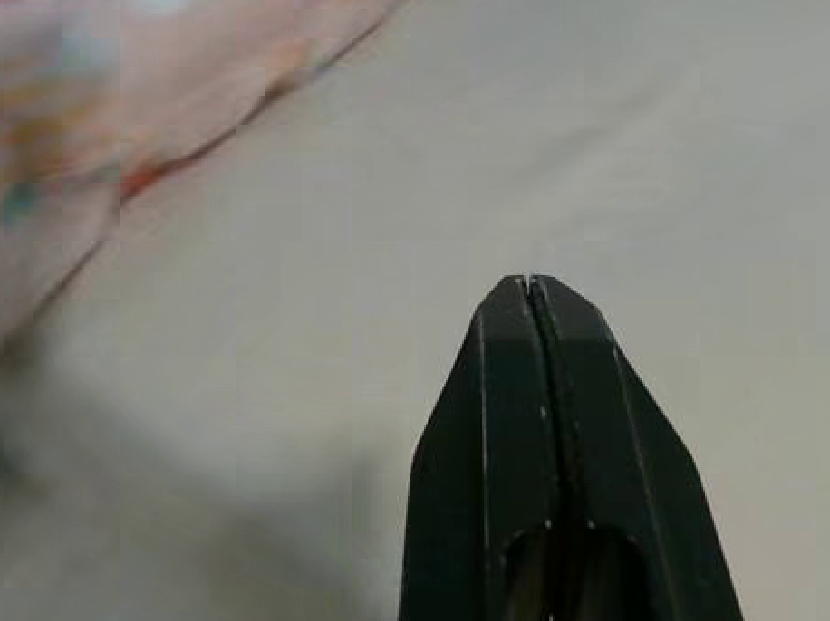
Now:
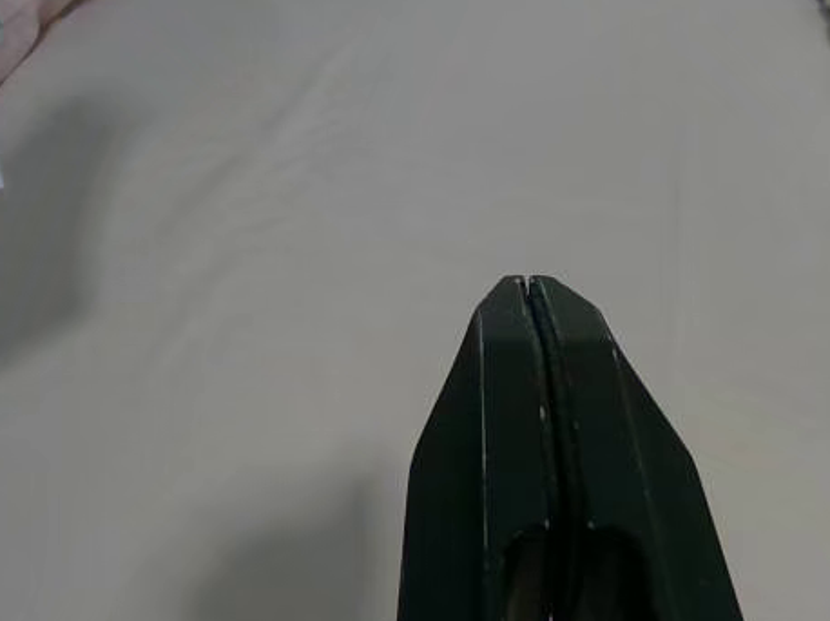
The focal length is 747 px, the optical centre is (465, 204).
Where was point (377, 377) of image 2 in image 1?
[708, 345]
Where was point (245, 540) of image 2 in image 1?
hidden
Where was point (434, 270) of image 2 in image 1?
[763, 271]
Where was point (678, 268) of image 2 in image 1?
out of view
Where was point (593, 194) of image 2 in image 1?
out of view
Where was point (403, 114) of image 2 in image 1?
[739, 128]
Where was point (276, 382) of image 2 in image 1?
[619, 321]
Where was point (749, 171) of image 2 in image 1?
out of view
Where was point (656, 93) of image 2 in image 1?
out of view
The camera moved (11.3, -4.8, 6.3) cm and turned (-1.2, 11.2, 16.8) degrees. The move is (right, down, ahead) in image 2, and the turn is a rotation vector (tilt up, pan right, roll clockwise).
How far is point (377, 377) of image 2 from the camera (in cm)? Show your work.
In image 1: (708, 345)
Lens distortion: small
Without the rotation = (708, 345) rotated by (1.2, -11.2, -16.8) degrees = (582, 271)
Disparity in x = 582 - 377 = 205 px
Pixels from centre = 582 - 465 = 117 px
Depth = (focal length * move right - pixels from centre * move ahead) / disparity = (747 * 11.3 - 117 * 6.3) / 205 = (8441.1 - 737.1) / 205 = 7704 / 205 = 37.6 cm
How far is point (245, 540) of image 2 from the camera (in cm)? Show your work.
In image 1: hidden, so can't triangulate
Depth by eye ~ 32.0 cm
